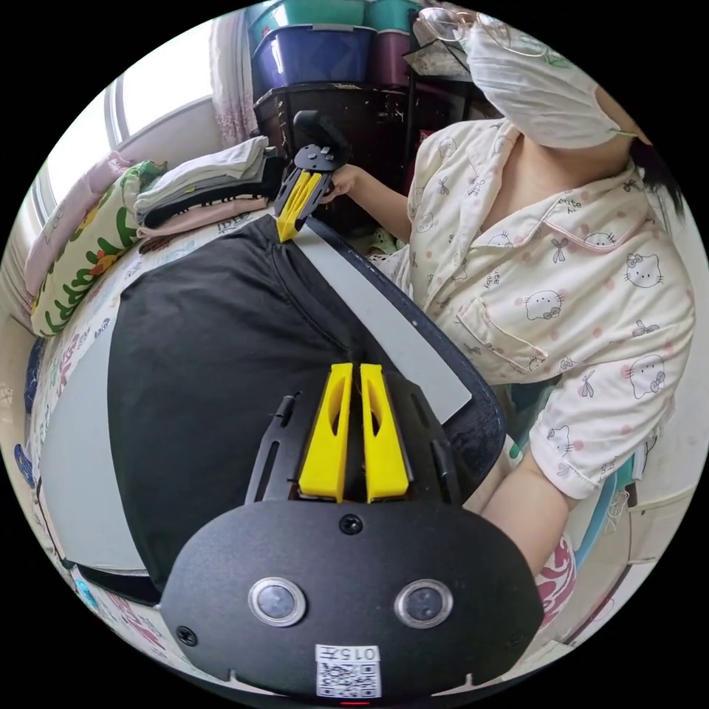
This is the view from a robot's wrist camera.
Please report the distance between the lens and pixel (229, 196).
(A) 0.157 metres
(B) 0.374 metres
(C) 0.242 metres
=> B
